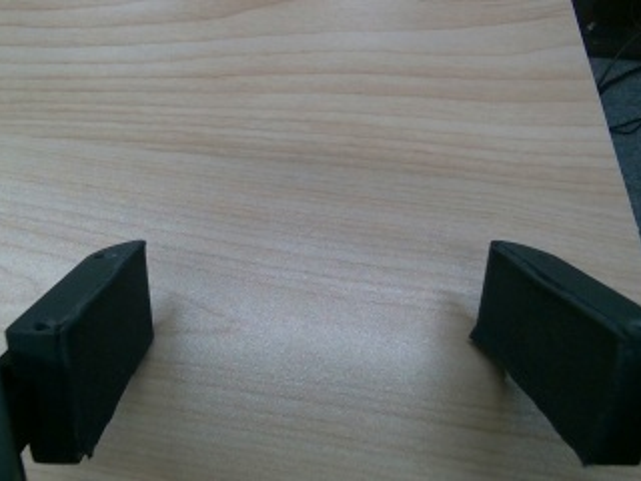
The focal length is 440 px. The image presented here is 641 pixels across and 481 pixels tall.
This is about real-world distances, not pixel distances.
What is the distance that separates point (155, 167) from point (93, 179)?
1.8 cm

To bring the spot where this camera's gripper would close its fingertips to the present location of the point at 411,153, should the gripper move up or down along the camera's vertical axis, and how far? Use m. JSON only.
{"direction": "up", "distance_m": 0.033}

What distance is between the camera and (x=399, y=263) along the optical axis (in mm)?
116

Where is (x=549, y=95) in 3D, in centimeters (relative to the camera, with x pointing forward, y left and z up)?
(15.0, -7.5, 4.8)

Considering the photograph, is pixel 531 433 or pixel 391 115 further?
pixel 391 115

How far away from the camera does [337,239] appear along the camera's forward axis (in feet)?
0.387

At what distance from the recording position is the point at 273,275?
0.365ft

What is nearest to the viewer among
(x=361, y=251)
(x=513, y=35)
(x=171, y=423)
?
(x=171, y=423)

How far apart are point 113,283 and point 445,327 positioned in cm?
7.7

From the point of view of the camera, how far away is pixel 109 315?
69mm

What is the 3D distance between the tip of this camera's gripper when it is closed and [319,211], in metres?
0.017

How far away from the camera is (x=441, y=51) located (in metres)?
0.157

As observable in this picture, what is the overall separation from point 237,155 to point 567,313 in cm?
9.3

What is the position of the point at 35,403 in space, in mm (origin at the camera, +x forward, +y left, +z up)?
(58, 41, -23)

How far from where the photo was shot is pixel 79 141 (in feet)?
0.415

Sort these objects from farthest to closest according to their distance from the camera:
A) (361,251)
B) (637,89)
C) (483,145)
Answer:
(637,89) > (483,145) > (361,251)

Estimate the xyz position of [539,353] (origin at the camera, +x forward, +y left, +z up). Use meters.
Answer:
(0.077, -0.037, -0.019)

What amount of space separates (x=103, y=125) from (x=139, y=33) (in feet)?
0.146

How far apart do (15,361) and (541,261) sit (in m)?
0.087

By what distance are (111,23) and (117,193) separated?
0.254 feet

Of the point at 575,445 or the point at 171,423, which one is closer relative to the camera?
the point at 575,445

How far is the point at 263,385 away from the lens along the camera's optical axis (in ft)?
0.322

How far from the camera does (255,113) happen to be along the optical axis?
0.449 ft

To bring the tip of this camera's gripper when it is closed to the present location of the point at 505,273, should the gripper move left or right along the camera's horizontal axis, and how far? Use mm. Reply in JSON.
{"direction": "right", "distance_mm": 36}

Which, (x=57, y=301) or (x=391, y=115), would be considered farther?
(x=391, y=115)

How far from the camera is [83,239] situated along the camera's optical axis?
11.1cm

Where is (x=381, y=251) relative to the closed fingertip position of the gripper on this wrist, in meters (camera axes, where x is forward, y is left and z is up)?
(0.004, -0.018, 0.004)
